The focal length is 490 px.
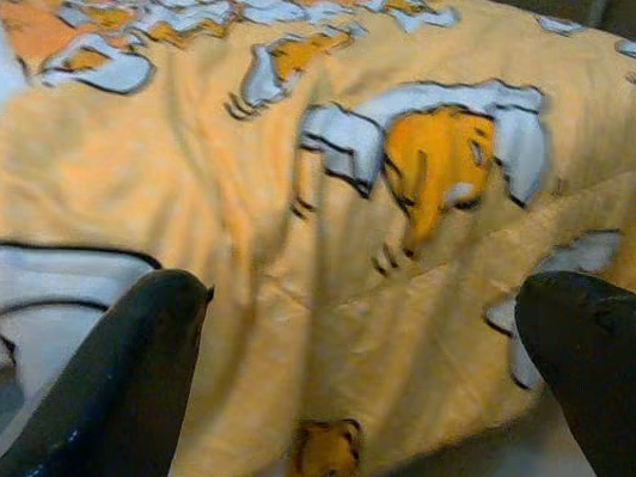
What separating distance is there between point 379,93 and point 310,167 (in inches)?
5.95

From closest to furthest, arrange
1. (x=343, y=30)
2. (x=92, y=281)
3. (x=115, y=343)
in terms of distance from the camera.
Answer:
(x=115, y=343)
(x=92, y=281)
(x=343, y=30)

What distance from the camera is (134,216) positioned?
0.359 m

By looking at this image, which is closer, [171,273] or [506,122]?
[171,273]

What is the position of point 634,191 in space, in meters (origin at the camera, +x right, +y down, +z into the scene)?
(0.426, -0.063, 0.640)

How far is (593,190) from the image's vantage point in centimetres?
58.9

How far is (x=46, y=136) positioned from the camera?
39.9 cm

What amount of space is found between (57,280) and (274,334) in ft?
0.518

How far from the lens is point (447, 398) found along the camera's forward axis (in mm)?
526

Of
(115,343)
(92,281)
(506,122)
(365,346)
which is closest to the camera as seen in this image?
(115,343)

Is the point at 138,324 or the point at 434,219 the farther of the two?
the point at 434,219

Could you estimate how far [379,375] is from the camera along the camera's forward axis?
1.531 ft

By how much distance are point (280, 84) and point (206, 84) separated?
0.076m

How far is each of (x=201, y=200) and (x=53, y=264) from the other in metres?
0.111

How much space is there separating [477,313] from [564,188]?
0.178 metres

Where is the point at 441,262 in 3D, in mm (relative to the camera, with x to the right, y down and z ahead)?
(122, 24, 475)

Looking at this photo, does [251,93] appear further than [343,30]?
No

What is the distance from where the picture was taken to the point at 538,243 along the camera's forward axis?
21.13 inches

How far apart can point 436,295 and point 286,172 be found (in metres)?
0.195

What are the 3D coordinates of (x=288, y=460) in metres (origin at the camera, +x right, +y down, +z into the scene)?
(-0.025, 0.192, 0.414)

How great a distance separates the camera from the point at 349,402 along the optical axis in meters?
0.467

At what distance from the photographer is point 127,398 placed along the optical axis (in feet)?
0.211

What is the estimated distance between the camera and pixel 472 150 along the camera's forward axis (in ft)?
1.628
